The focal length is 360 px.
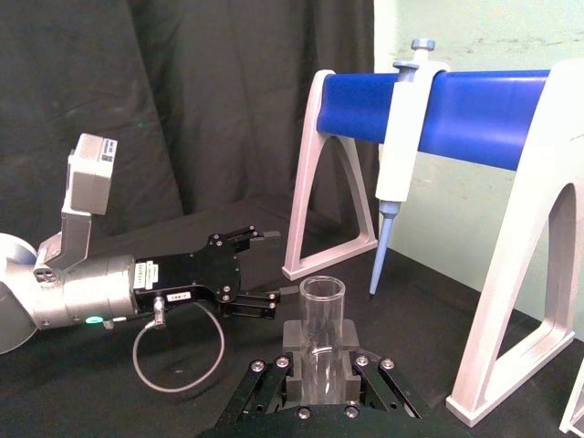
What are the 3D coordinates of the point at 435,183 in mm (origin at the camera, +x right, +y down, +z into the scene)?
(327, -82, 813)

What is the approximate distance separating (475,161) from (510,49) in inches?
18.13

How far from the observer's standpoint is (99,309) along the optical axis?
312mm

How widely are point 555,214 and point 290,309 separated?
296 mm

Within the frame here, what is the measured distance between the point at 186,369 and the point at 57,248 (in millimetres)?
183

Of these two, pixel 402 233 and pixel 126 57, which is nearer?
pixel 126 57

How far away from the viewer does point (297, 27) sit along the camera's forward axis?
28.78 inches

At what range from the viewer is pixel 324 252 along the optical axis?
0.562 metres

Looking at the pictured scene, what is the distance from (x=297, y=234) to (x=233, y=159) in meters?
0.356

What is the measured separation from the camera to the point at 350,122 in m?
0.404

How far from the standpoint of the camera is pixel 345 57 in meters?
0.782

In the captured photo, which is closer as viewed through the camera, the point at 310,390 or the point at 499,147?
the point at 310,390

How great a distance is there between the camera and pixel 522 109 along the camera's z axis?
0.824ft

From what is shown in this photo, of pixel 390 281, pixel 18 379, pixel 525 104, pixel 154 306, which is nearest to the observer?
pixel 525 104

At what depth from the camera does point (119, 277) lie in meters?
0.315

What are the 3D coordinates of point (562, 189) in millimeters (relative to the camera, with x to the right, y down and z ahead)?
(201, -23, 264)

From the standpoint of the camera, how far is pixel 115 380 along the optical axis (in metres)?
0.374

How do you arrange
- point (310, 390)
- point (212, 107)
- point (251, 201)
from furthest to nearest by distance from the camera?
point (251, 201), point (212, 107), point (310, 390)

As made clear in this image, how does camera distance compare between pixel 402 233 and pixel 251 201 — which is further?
pixel 402 233

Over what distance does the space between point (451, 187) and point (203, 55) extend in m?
0.581

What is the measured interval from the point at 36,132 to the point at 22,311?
16.41 inches

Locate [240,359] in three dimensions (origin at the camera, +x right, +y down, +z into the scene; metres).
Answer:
(-0.055, 0.151, 0.386)

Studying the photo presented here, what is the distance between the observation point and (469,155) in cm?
28.5
